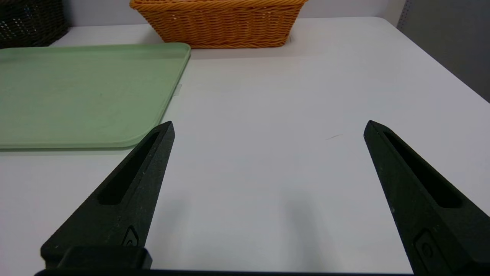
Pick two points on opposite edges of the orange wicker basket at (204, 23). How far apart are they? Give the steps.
Actual span ≈ 24.4 cm
Edge pixels: (149, 24), (293, 24)
Apparent span = 293 - 149 = 144 px
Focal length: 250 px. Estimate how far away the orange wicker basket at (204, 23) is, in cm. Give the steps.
Distance = focal length · actual span / apparent span = 250 · 24.4 / 144 = 42.4 cm
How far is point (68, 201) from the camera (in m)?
0.218
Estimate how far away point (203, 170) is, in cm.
24.0
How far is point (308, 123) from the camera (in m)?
0.287
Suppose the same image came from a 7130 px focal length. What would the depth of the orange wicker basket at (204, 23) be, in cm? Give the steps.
Distance = focal length · actual span / apparent span = 7130 · 24.4 / 144 = 1208.1 cm
